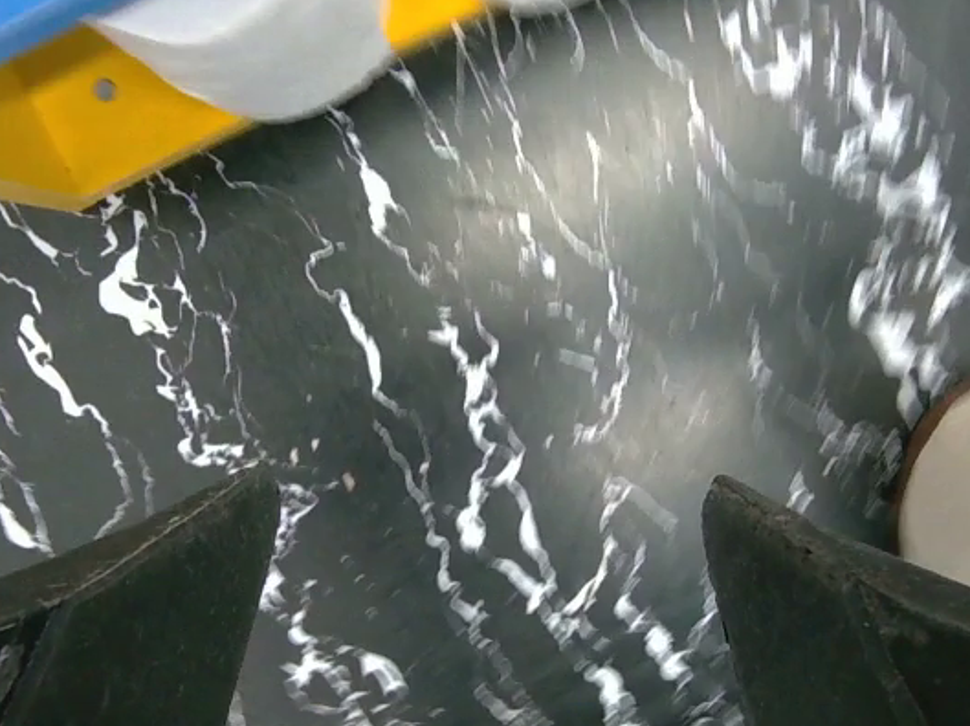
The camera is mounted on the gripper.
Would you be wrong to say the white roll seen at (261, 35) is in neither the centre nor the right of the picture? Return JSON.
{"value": "no"}
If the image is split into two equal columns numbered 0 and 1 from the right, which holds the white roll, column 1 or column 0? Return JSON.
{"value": "column 1"}
